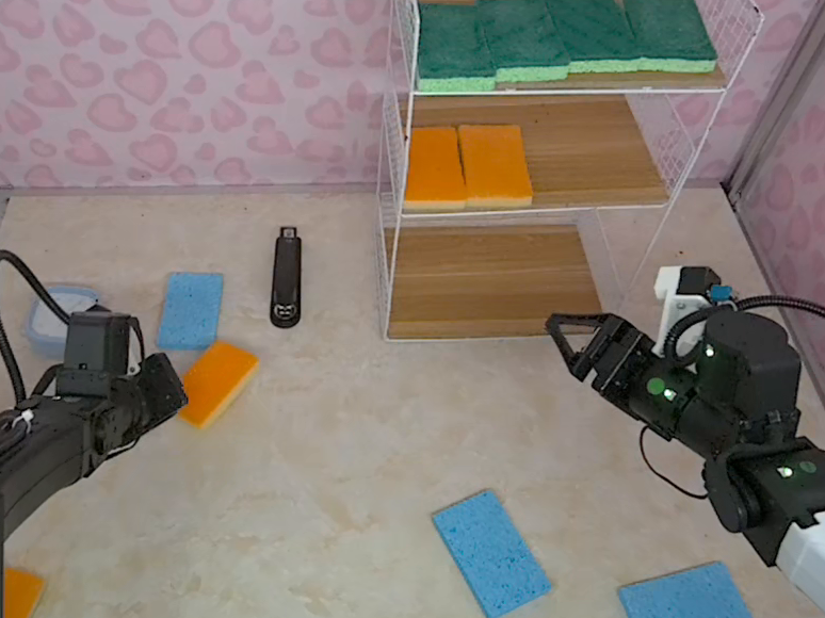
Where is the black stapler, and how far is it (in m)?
(286, 286), 1.074 m
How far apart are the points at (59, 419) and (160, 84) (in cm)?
60.3
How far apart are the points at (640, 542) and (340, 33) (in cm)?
72.1
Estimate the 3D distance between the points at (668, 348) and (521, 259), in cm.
46.3
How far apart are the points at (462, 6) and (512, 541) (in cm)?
56.8
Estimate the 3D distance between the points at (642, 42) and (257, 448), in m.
0.615
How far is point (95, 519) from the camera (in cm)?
90.5
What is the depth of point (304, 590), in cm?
85.6
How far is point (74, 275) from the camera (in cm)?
112.9
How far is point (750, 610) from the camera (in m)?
0.834
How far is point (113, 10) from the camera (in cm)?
103.2
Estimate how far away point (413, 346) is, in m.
1.047
